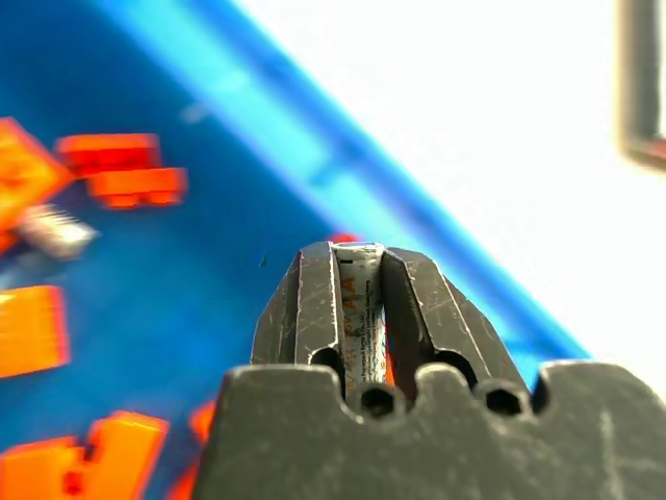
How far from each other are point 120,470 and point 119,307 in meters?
0.06

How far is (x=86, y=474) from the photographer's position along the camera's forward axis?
0.14 meters

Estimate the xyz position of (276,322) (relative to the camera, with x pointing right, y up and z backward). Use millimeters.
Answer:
(-9, -12, -69)

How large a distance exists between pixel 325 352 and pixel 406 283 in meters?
0.03

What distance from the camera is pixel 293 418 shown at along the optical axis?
47 mm

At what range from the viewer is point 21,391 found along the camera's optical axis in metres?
0.15

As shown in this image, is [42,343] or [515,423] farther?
[42,343]

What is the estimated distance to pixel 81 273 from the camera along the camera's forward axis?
6.32 inches

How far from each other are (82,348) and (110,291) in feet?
0.08

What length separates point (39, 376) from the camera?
150 mm

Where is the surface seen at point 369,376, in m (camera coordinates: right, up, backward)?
(0.011, -0.032, -0.105)

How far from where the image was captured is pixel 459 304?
7.4 centimetres

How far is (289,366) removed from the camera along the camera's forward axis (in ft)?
0.18

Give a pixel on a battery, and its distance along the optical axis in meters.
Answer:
(359, 302), 0.104 meters

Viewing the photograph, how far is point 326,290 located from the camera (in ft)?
0.25

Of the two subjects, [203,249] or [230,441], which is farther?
[203,249]

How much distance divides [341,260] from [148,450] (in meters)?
0.11
